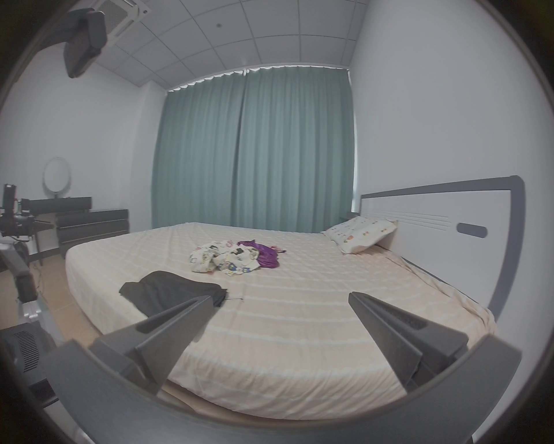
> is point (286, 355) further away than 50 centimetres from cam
No.
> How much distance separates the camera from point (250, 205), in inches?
It's 78.9 inches away.
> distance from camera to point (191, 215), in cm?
Close to 214.6 centimetres.
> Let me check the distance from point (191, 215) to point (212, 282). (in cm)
roughly 200.4 centimetres
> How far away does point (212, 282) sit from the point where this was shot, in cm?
I'd estimate 50.3 centimetres.
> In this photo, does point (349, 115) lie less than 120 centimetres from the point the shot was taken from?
No.
